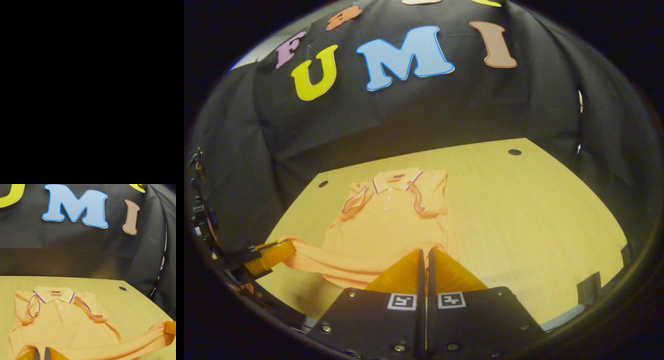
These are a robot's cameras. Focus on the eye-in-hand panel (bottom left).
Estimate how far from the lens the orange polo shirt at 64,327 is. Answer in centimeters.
Close to 33.7 cm.
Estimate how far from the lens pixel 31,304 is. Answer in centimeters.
Close to 38.6 cm.
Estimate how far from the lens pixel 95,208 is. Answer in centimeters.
Close to 68.9 cm.
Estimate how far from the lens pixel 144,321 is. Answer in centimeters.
Close to 49.1 cm.
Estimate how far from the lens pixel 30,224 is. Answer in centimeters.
Close to 58.4 cm.
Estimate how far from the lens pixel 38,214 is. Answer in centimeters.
Close to 58.5 cm.
